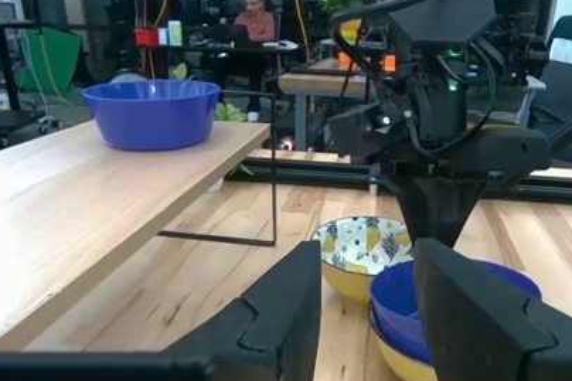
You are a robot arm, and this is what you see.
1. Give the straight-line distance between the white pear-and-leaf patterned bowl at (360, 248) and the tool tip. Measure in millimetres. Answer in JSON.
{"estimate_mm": 389}
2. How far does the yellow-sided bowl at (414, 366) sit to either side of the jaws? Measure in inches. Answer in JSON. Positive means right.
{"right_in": 1.7}
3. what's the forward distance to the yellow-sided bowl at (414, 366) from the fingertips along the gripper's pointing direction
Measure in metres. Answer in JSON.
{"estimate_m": 0.139}
